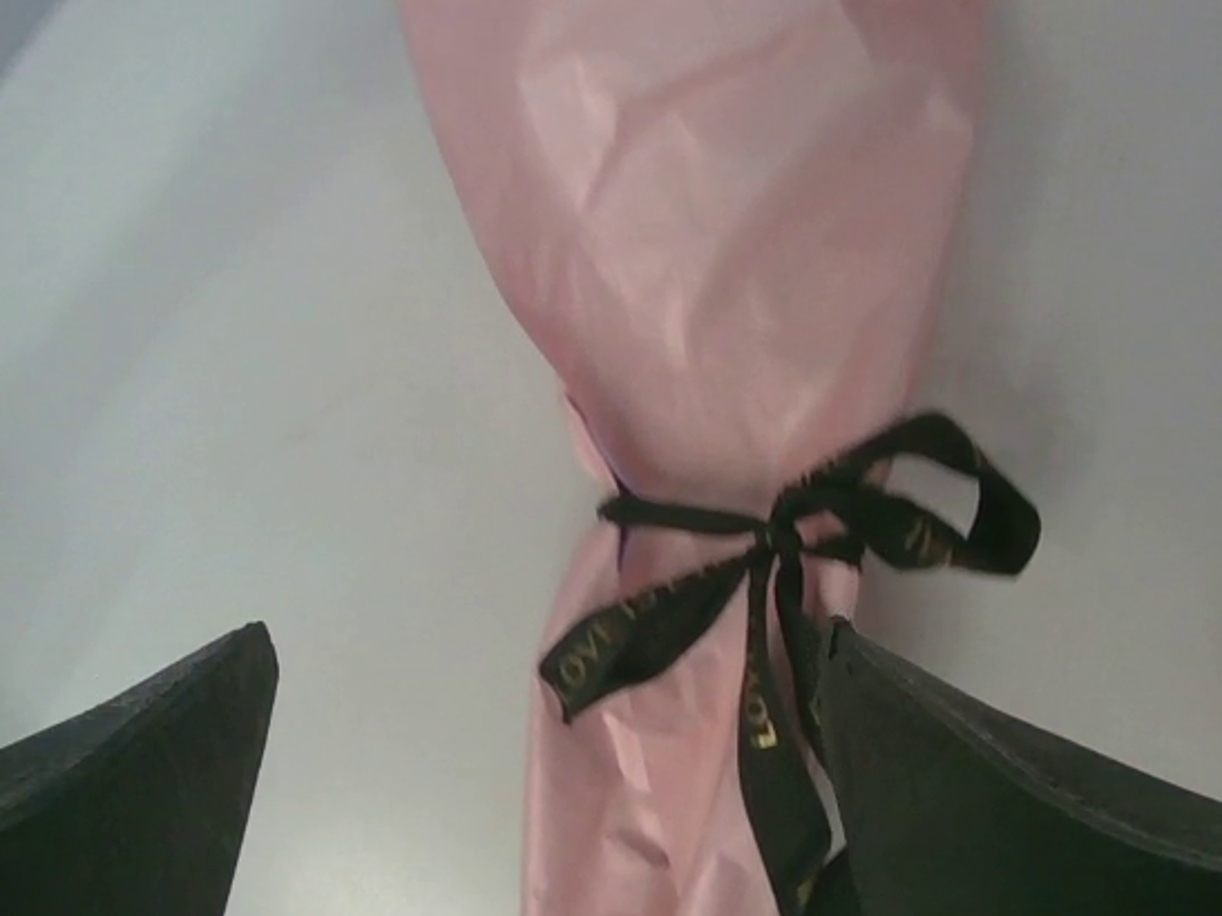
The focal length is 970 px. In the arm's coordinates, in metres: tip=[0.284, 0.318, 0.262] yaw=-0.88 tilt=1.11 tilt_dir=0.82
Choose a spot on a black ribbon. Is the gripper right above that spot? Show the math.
Black ribbon: pixel (633, 635)
Going straight down, the gripper lands at: (695, 696)
Gap right in the picture ≈ -0.016 m
Gap up in the picture ≈ 0.018 m
Picture right, in the arm's axes = (cos(yaw), sin(yaw)) = (cos(-0.88), sin(-0.88)) = (0.637, -0.771)
Picture up, in the arm's axes = (-sin(yaw), cos(yaw)) = (0.771, 0.637)
Move = gap right × picture right + gap up × picture up = -0.016 × (0.637, -0.771) + 0.018 × (0.771, 0.637) = (0.004, 0.024) m
New position = tip + move = (0.284, 0.318) + (0.004, 0.024) = (0.288, 0.342) m
Distance to move = √(0.004² + 0.024²) = 0.024 m
Lined up (within 0.02 m)? 0.024 ≥ 0.02, so no
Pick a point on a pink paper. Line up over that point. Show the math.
Pink paper: pixel (707, 150)
Going straight down, the gripper lands at: (695, 696)
Gap right in the picture ≈ 0.014 m
Gap up in the picture ≈ 0.188 m
Picture right, in the arm's axes = (cos(yaw), sin(yaw)) = (cos(-0.88), sin(-0.88)) = (0.637, -0.771)
Picture up, in the arm's axes = (-sin(yaw), cos(yaw)) = (0.771, 0.637)
Move = gap right × picture right + gap up × picture up = 0.014 × (0.637, -0.771) + 0.188 × (0.771, 0.637) = (0.154, 0.109) m
New position = tip + move = (0.284, 0.318) + (0.154, 0.109) = (0.438, 0.427) m
Distance to move = √(0.154² + 0.109²) = 0.189 m
Already lined up (within 0.02 m)? 0.189 ≥ 0.02, so no
